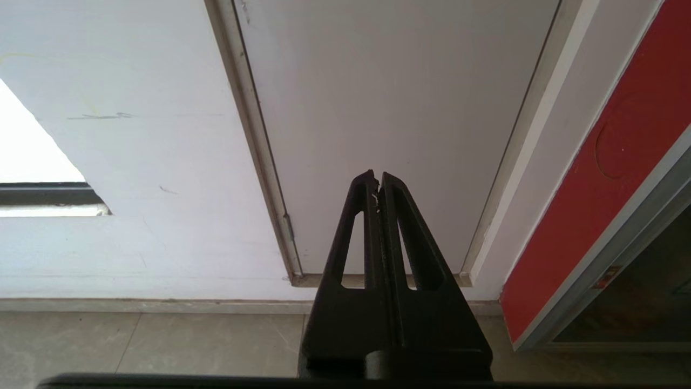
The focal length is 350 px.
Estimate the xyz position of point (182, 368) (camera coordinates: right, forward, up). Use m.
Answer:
(-0.510, 1.108, -0.530)

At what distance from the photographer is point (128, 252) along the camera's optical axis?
1048mm

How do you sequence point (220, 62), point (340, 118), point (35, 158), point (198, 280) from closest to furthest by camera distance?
point (220, 62)
point (340, 118)
point (35, 158)
point (198, 280)

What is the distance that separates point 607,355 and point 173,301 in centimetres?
138.2

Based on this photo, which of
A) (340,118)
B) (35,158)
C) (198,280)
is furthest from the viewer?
(198,280)

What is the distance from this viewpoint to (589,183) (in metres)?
0.670

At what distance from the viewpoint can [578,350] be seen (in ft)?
3.271

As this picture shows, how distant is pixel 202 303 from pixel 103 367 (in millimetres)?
358

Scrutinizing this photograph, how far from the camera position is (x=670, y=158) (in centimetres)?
49.7

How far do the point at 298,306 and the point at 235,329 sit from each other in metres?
0.223

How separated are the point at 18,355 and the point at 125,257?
1.906 ft

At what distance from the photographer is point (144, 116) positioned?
70.3 centimetres

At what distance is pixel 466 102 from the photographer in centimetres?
68.2

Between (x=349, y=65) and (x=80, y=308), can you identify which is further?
(x=80, y=308)

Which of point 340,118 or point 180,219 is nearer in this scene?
point 340,118

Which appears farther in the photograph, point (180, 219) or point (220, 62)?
point (180, 219)

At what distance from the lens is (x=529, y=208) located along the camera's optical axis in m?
0.831

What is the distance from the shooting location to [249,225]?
36.43 inches

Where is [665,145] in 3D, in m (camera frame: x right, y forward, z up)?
(0.466, 0.506, 0.081)

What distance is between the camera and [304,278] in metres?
1.136

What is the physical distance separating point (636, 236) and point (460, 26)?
1.556 ft

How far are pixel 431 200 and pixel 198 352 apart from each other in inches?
34.83

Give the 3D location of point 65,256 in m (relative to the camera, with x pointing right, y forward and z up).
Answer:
(-0.866, 1.090, -0.175)
